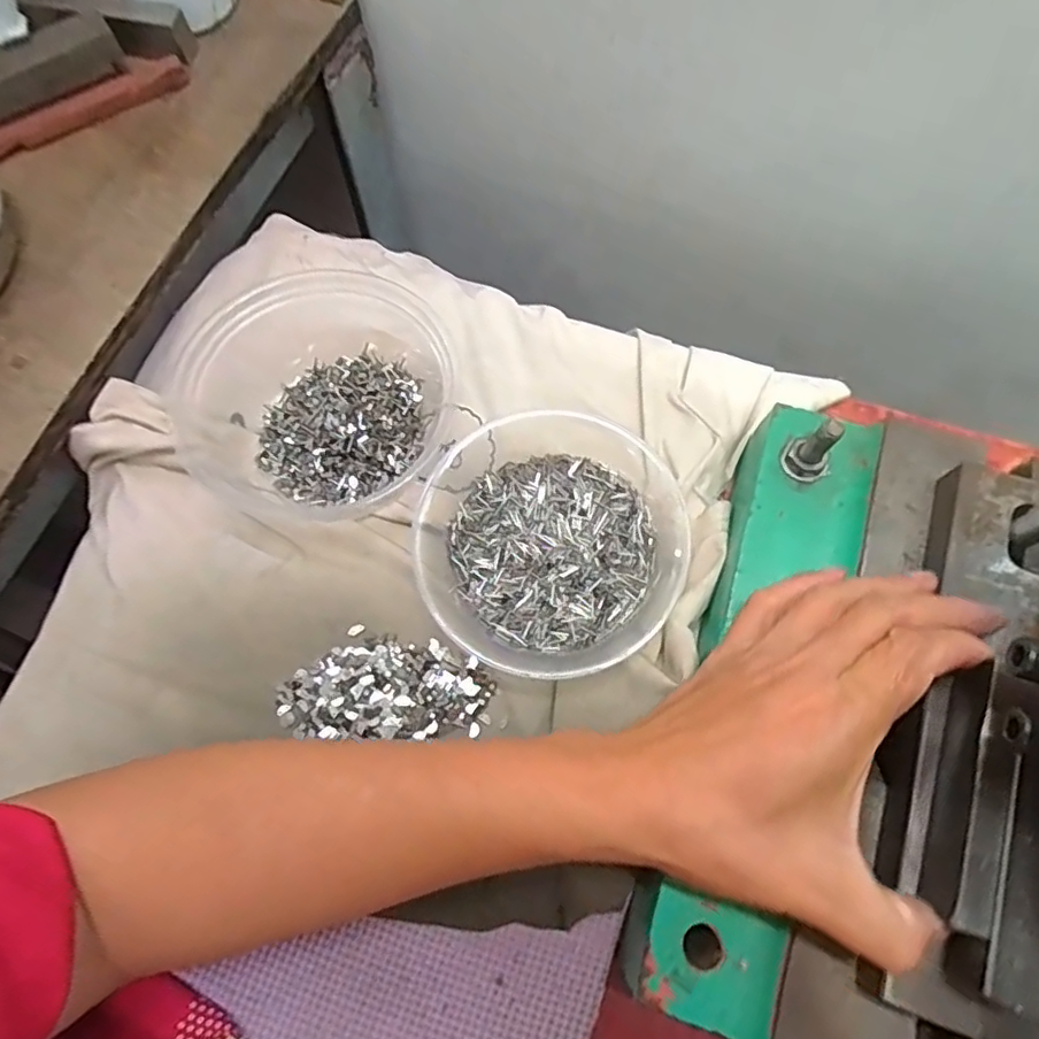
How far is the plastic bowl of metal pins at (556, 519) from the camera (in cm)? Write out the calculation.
Edge pixels: (412, 544), (692, 544)
Real size ≈ 13.5 cm
Apparent size = 692 - 412 = 280 px
Focal length ≈ 670 px
Depth = focal length × real size / apparent size = 670 × 13.5 / 280 = 32.3 cm
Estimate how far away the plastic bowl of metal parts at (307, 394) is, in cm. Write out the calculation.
Edge pixels: (161, 394), (452, 394)
Real size ≈ 15.2 cm
Apparent size = 452 - 161 = 291 px
Depth = focal length × real size / apparent size = 670 × 15.2 / 291 = 35.0 cm
